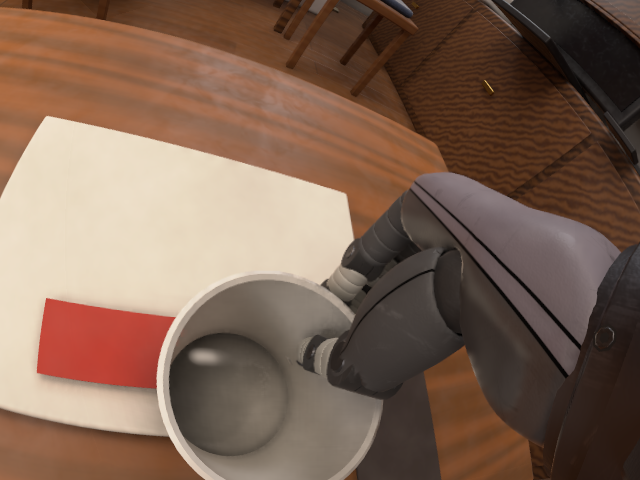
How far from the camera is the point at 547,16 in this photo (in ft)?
3.45

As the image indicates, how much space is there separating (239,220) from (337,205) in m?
0.12

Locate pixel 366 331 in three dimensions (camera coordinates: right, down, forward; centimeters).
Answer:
(1.3, 2.5, 8.7)

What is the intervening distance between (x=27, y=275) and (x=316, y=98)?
18.28 inches

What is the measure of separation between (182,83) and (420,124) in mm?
1638

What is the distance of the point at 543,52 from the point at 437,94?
0.69 metres

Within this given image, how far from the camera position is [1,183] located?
181mm

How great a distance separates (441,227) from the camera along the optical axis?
8.6 cm

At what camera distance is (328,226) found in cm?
33.2

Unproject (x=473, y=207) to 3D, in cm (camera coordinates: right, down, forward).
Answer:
(4.0, -0.8, 7.8)

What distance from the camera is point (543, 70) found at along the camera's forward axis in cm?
107.2

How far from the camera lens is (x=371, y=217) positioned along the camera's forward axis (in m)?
0.41

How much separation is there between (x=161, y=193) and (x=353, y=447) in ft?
0.77

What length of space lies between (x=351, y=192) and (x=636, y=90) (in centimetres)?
131.9

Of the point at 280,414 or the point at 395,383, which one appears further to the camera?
the point at 280,414

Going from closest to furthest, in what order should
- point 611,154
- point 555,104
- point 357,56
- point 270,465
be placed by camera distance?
point 270,465 < point 611,154 < point 555,104 < point 357,56

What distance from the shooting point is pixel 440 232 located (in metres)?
0.09

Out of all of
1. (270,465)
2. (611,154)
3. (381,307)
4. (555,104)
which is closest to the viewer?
(381,307)

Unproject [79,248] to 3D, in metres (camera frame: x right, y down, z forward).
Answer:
(-0.174, 0.006, 0.191)

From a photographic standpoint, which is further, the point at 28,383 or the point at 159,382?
the point at 28,383

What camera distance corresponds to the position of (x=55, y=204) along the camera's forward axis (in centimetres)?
19.2

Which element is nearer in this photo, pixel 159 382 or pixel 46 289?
pixel 159 382

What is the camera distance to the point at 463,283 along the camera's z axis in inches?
2.59
